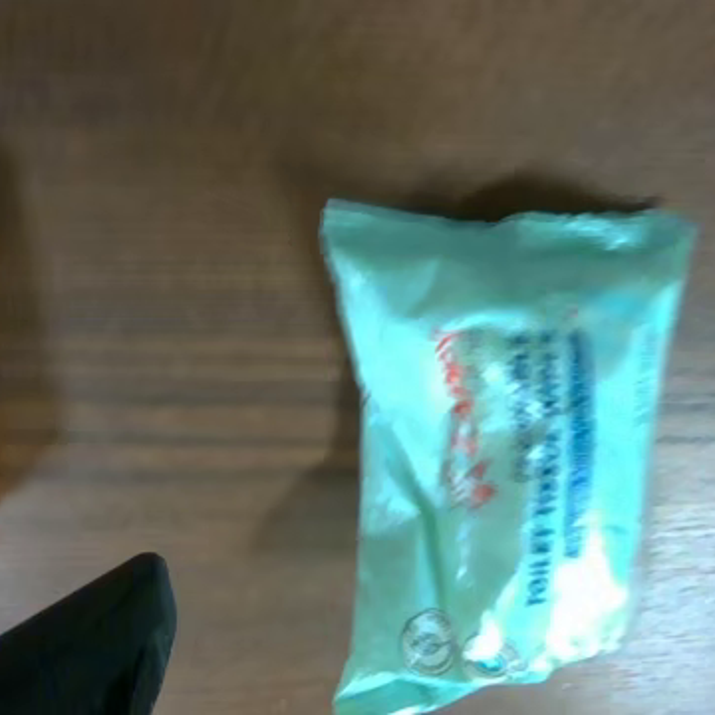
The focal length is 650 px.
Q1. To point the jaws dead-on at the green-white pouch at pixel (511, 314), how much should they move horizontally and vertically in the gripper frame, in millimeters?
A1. right 13 millimeters / up 24 millimeters

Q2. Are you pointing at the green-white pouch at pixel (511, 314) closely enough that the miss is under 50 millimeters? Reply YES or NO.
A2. YES

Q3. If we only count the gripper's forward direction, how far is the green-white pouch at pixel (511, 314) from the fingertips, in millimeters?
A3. 51 millimeters

